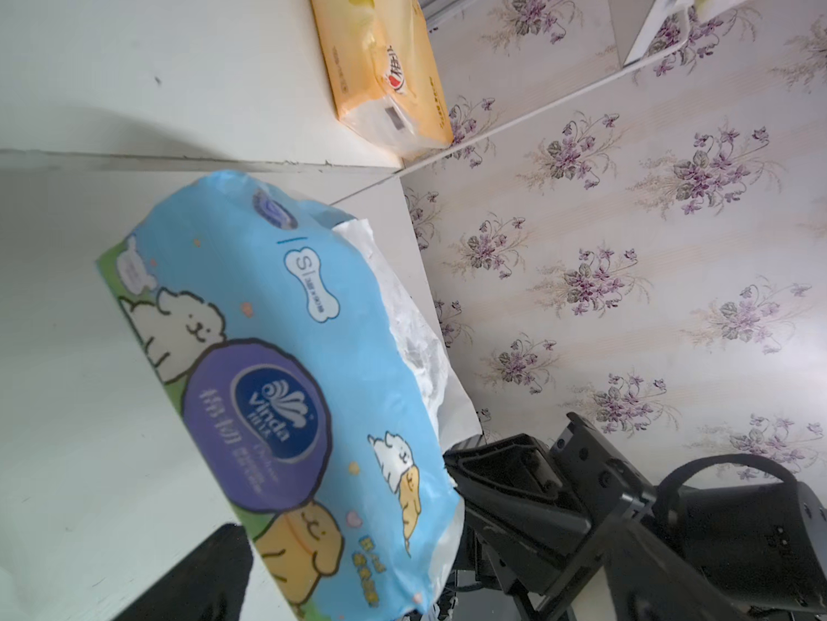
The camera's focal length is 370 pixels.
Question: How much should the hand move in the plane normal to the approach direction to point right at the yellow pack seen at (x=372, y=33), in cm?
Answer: Go 3.3 cm left and 13.3 cm up.

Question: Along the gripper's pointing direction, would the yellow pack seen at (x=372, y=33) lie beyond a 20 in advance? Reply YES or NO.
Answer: NO

